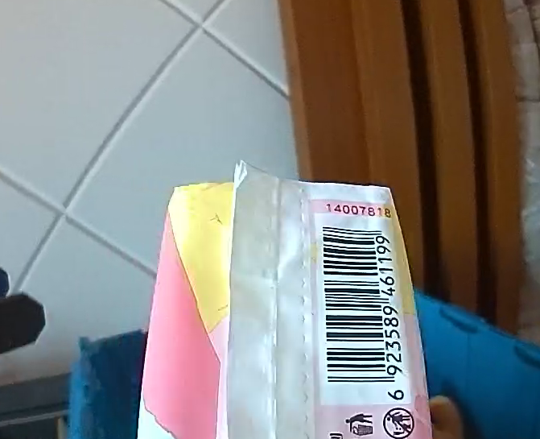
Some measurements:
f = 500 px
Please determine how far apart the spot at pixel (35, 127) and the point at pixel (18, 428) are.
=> 0.496 m
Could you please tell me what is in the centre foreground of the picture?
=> A pink, yellow and white package
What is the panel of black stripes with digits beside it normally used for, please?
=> Scanning to identify a product
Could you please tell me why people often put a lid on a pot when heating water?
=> A lid keeps heat in, so the water boils sooner.
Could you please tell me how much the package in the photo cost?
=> I can't tell from the photo.
